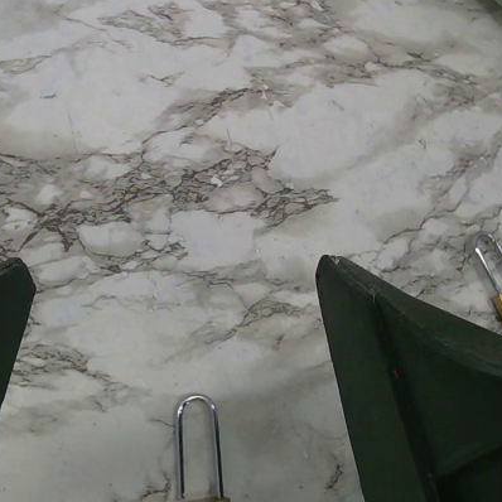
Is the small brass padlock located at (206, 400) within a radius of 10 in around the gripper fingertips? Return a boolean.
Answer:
true
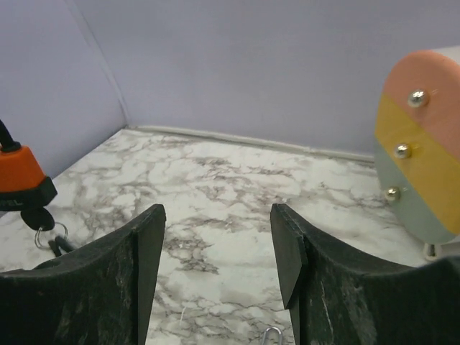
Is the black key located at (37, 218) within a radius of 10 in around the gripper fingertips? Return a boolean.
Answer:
true
